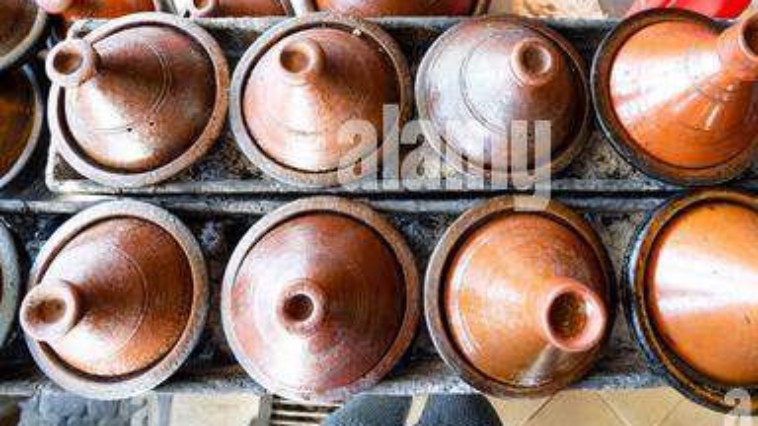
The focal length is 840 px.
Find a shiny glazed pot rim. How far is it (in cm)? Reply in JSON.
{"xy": [672, 361], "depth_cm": 97.5}
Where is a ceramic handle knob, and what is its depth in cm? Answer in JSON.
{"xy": [52, 310], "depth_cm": 88.7}
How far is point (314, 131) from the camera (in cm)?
99.8
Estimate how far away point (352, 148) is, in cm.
101.6
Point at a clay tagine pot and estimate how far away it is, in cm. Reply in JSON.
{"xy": [739, 300], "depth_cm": 89.4}
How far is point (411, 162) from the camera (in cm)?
106.9
